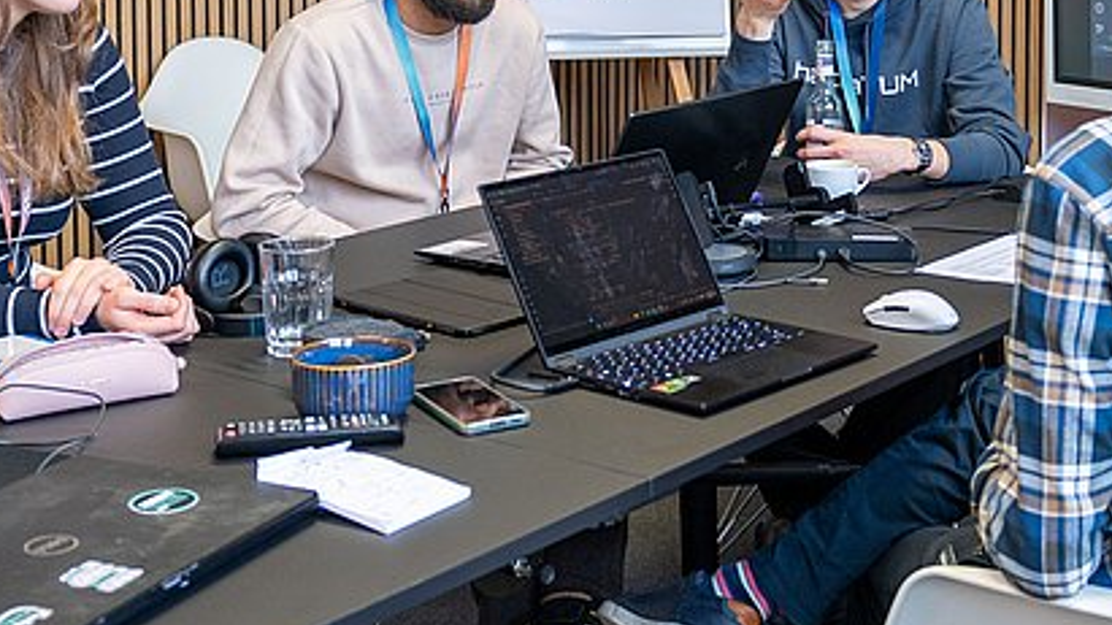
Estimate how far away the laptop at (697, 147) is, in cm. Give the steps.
Opposite edges: (617, 142), (778, 142)
Real span ~ 27.8 cm
Span in pixels = 778 - 617 = 161 px
Focal length ~ 1900 px
Distance = focal length * real span / span in pixels = 1900 * 27.8 / 161 = 328.1 cm
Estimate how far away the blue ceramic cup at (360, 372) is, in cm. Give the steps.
Opposite edges: (290, 375), (415, 377)
Real span ~ 14.8 cm
Span in pixels = sqrt((415 - 290)**2 + (377 - 375)**2) = 125 px
Distance = focal length * real span / span in pixels = 1900 * 14.8 / 125 = 225.0 cm
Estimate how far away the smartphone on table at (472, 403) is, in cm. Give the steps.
Opposite edges: (415, 392), (530, 420)
Real span ~ 14.4 cm
Span in pixels = sqrt((530 - 415)**2 + (420 - 392)**2) = 118 px
Distance = focal length * real span / span in pixels = 1900 * 14.4 / 118 = 231.9 cm
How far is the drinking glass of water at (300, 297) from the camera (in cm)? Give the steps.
Opposite edges: (286, 238), (288, 357)
Real span ~ 16.5 cm
Span in pixels = sqrt((288 - 286)**2 + (357 - 238)**2) = 119 px
Distance = focal length * real span / span in pixels = 1900 * 16.5 / 119 = 263.4 cm
